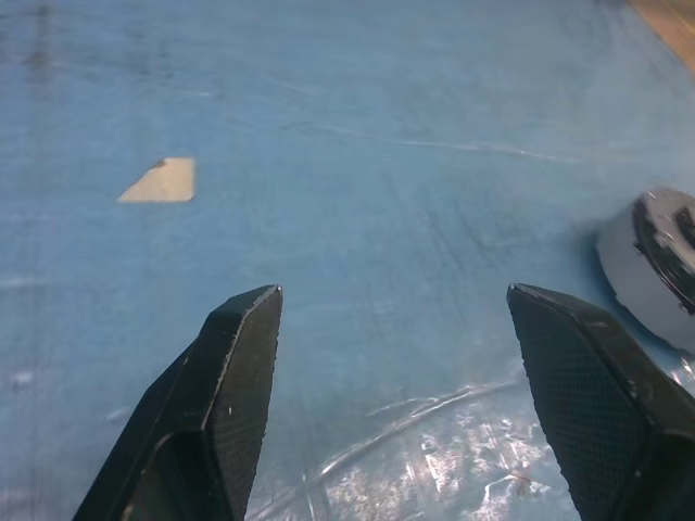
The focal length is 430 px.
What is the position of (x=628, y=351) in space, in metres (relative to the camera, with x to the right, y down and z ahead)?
(0.046, 0.014, 0.069)

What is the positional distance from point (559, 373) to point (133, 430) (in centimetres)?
7.4

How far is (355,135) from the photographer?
24.2cm

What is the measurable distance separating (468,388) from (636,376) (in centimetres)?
12.1

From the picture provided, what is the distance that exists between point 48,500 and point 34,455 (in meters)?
0.014

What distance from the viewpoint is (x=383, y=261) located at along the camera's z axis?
0.656 feet

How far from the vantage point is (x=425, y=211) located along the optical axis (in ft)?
0.744

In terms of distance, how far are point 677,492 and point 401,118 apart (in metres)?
0.240

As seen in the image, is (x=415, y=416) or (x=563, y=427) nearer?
(x=563, y=427)

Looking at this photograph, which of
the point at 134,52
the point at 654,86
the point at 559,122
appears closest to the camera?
the point at 134,52

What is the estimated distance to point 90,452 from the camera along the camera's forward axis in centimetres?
12.6

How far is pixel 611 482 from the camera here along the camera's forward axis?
65 mm

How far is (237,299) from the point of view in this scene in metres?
0.090

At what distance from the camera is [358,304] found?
7.22 inches

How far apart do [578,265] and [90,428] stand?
0.245m

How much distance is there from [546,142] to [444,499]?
10.01 inches

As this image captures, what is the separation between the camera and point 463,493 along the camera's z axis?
156 millimetres

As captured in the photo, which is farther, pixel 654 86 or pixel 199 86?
pixel 654 86

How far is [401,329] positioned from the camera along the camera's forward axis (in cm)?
18.4

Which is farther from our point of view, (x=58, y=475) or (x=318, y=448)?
(x=318, y=448)

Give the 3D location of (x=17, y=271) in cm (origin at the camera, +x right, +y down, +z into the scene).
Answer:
(-11.6, 0.3, 14.7)

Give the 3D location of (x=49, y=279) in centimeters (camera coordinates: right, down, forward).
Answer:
(-10.6, 0.5, 14.9)

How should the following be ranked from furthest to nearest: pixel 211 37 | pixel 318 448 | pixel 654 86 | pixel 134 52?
pixel 654 86 → pixel 211 37 → pixel 134 52 → pixel 318 448
